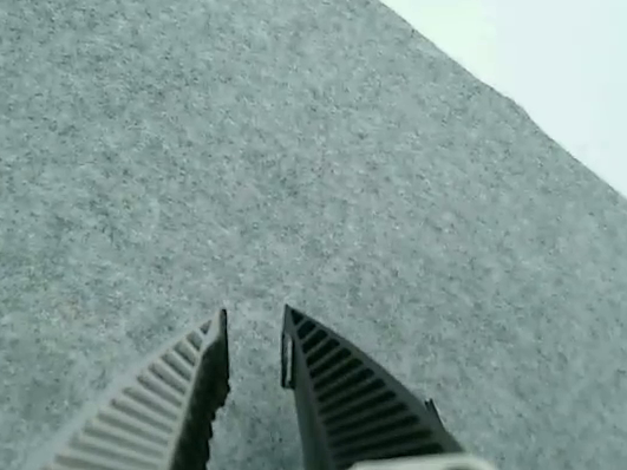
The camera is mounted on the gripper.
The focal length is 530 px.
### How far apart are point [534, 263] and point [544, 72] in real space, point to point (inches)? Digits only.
5.8

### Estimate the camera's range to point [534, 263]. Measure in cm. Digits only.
31.0

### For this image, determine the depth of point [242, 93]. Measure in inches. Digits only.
11.4

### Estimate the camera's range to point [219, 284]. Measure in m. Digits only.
0.229

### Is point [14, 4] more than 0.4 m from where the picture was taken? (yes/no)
no

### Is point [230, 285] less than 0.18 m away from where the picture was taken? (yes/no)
no

